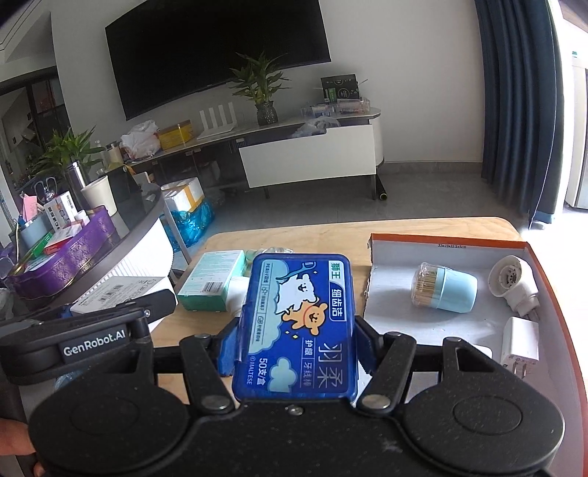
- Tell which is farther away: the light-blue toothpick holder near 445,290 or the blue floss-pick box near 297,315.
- Comparing the light-blue toothpick holder near 445,290 with the blue floss-pick box near 297,315, the object at greater depth is the light-blue toothpick holder.
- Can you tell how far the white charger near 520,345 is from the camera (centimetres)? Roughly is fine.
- From the viewpoint of this photo, the white charger near 520,345 is 19 cm away.
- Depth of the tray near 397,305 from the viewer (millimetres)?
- Seen from the camera, the tray near 397,305 lies at a depth of 299 mm.
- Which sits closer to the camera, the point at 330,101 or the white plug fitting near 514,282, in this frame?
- Comparing the point at 330,101 with the white plug fitting near 514,282, the nearer to the camera is the white plug fitting near 514,282.
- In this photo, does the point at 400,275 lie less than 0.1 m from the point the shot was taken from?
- No
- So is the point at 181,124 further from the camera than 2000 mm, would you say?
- No
